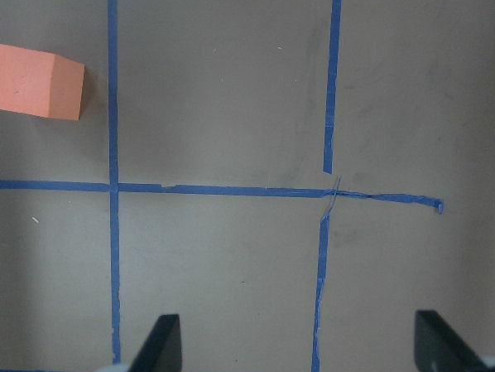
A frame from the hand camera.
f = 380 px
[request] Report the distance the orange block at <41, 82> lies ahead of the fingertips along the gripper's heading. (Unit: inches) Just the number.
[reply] 8.6
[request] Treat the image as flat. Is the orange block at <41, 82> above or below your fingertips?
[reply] above
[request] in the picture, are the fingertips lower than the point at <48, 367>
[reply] no
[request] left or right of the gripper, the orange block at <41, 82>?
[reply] left
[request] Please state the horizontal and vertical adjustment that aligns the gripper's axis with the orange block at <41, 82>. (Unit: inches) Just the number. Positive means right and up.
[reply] [-9.0, 5.2]
